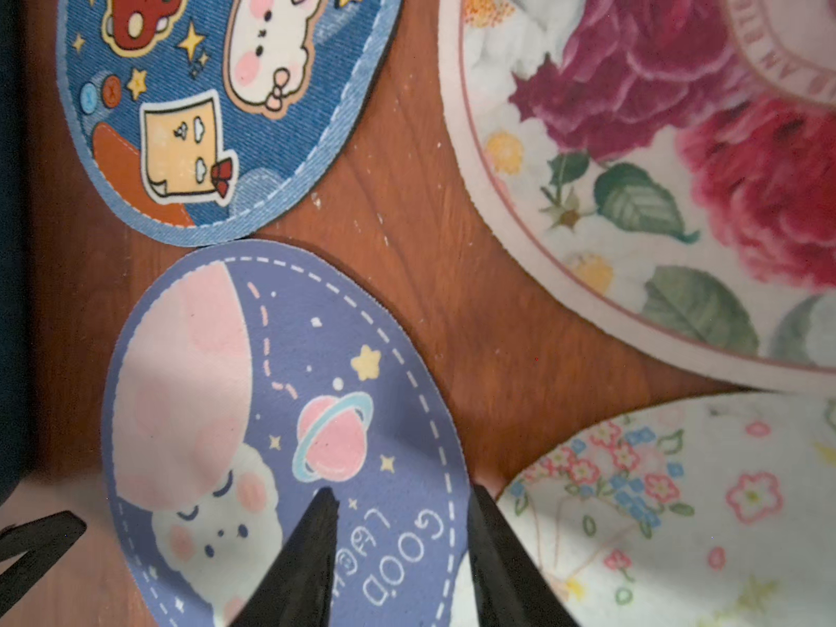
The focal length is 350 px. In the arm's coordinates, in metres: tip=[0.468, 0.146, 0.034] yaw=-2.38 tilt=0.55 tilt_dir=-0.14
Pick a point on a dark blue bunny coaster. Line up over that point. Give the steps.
Dark blue bunny coaster: at (273, 395)
Going straight down, the gripper lands at: (427, 478)
Offset right in the picture ≈ -0.061 m
Offset up in the picture ≈ 0.018 m
Picture right, in the arm's axes = (cos(yaw), sin(yaw)) = (cos(-2.38), sin(-2.38)) = (-0.724, -0.690)
Picture up, in the arm's axes = (-sin(yaw), cos(yaw)) = (0.690, -0.724)
Move = offset right × picture right + offset up × picture up = -0.061 × (-0.724, -0.690) + 0.018 × (0.690, -0.724) = (0.057, 0.029) m
Goal = tip + move = (0.468, 0.146) + (0.057, 0.029) = (0.525, 0.175) m
Length of the move = √(0.057² + 0.029²) = 0.064 m
Lined up before the move (within 0.02 m)? 0.064 ≥ 0.02, so no
